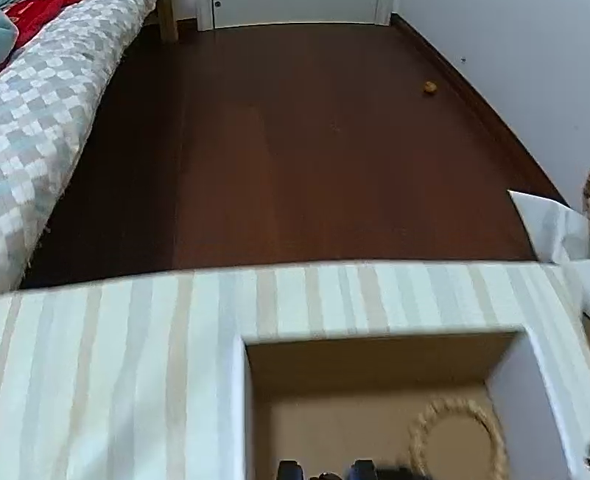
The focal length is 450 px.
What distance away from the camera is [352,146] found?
1307 mm

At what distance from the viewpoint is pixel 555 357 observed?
12.40 inches

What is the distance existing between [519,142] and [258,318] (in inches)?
48.36

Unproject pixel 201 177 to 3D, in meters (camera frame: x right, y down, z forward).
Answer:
(-0.248, -0.174, 1.193)

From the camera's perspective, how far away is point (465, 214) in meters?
1.116

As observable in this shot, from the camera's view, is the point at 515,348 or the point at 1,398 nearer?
the point at 515,348

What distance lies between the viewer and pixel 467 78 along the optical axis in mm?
1544

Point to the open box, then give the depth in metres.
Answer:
[295, 426], 0.273 metres

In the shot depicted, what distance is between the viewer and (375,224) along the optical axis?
42.22 inches

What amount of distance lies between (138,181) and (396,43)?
141.5cm

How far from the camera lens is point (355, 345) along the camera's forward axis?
0.253m

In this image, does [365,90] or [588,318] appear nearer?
[588,318]

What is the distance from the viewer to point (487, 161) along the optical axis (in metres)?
1.298

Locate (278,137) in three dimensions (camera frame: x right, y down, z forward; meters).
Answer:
(-0.052, -0.309, 1.330)

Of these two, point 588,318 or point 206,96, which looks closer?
point 588,318

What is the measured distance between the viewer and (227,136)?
4.377ft

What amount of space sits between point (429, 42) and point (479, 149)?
75.6 centimetres

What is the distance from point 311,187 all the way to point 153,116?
0.651 m
